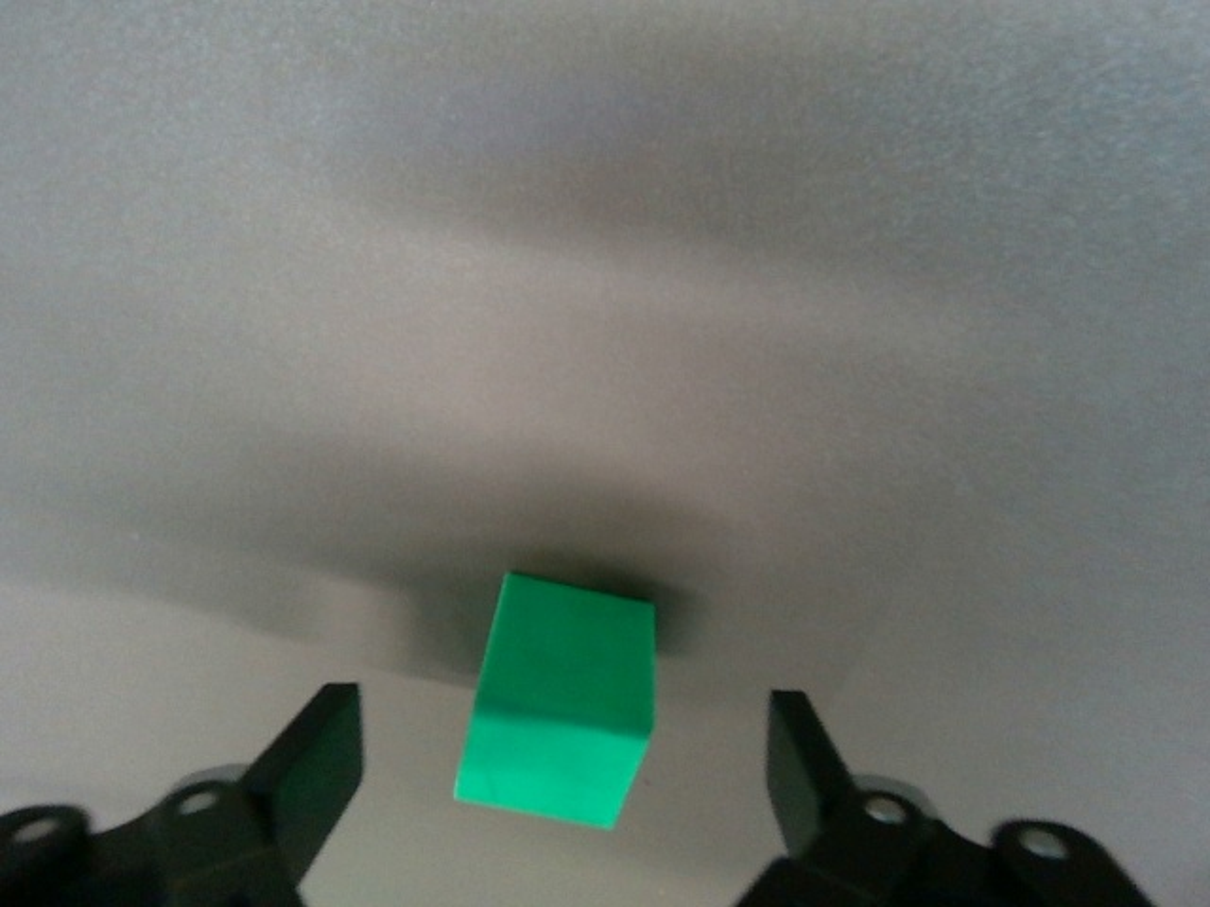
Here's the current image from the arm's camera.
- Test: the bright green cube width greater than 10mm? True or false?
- True
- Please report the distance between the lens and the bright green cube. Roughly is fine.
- 134mm
